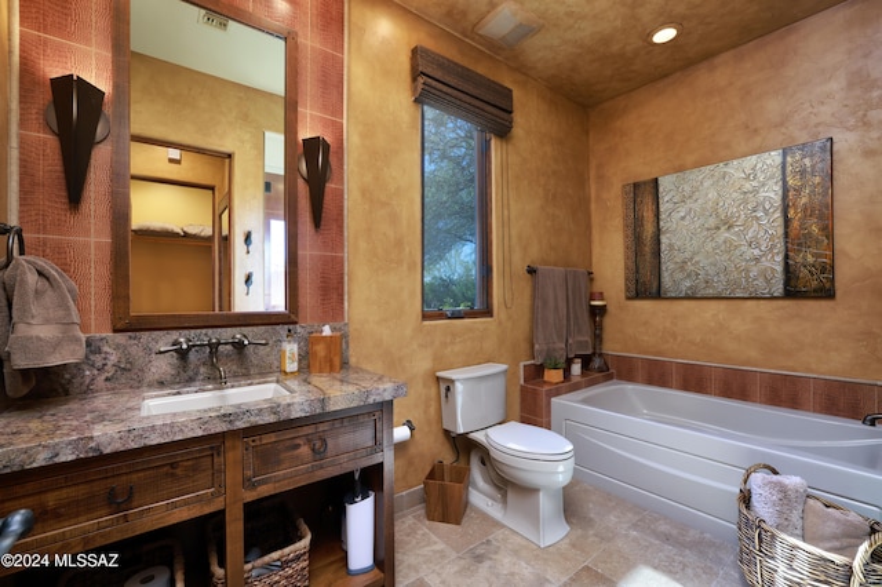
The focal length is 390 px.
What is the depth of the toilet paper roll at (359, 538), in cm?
151.4
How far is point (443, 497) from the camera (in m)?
2.074
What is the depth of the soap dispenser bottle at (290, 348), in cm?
167.4
